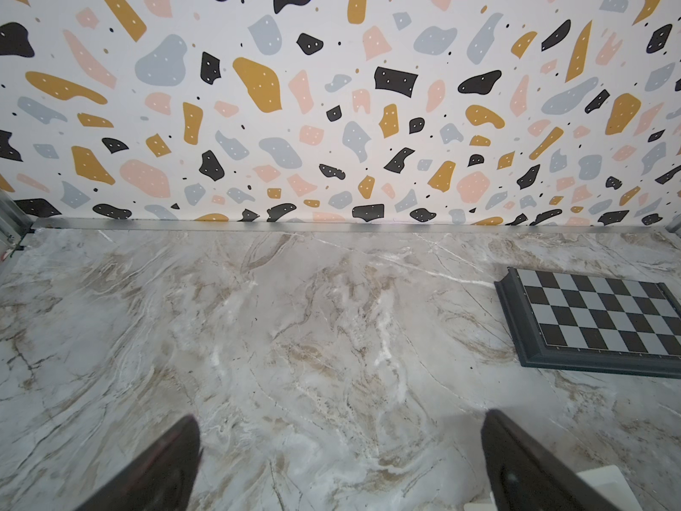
> How far is the black-and-grey checkerboard at pixel (607, 322) from me, looking through this camera? (Unit: mm) Roughly is fine. Format: JSON
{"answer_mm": 372}
> Which lies at the greater depth: the spot at pixel (422, 321) or the spot at pixel (431, 55)? Format: JSON
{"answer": "spot at pixel (422, 321)"}
> Determine whether the spot at pixel (438, 465) is located at a distance greater than 700mm from the camera. Format: JSON
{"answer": false}
> So how far away from us is the spot at pixel (553, 413) in this picture? (Unit: mm) Roughly is fine. Format: JSON
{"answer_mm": 333}
> Which is nearer in depth, the spot at pixel (406, 224) or the spot at pixel (553, 374)? Format: JSON
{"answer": "spot at pixel (553, 374)"}
> What is the Euclidean distance between the spot at pixel (553, 374) and the black-and-grey checkerboard at pixel (607, 322)? (Unit: mm) Roughly is fine. Format: JSON
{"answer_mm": 100}
> What is the Euclidean distance between the spot at pixel (438, 465) and the spot at pixel (399, 227)? (Unit: mm) Roughly is fine. Format: JSON
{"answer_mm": 320}
> I need the actual distance from the spot at pixel (406, 224) to the spot at pixel (422, 321), not the on-screen one. (Unit: mm) Roughly is fine. Format: JSON
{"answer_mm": 180}
